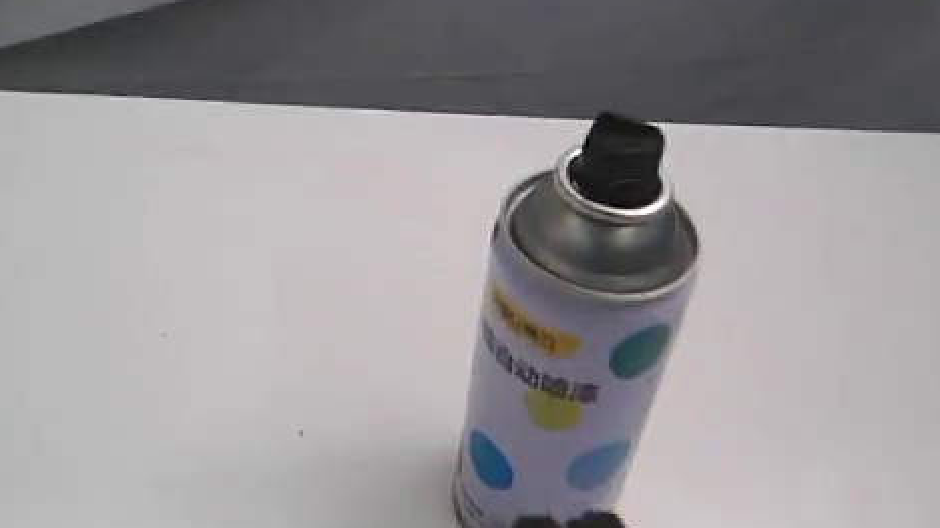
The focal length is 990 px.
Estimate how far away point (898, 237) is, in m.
0.522
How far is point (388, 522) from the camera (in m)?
0.351
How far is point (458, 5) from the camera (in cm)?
78.2
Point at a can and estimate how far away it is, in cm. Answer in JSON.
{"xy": [593, 245], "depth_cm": 26.2}
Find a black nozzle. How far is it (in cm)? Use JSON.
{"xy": [615, 167], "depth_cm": 25.6}
